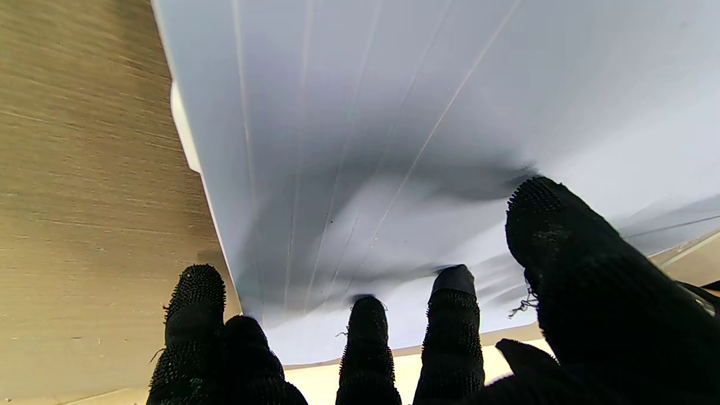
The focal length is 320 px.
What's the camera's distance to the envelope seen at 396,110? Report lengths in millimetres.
75mm
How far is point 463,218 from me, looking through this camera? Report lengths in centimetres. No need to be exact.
12cm
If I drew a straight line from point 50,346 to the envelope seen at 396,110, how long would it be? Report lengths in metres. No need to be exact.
0.26m
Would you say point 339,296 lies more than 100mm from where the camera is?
Yes
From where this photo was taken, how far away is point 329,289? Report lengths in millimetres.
143mm
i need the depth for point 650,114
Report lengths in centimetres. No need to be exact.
9cm
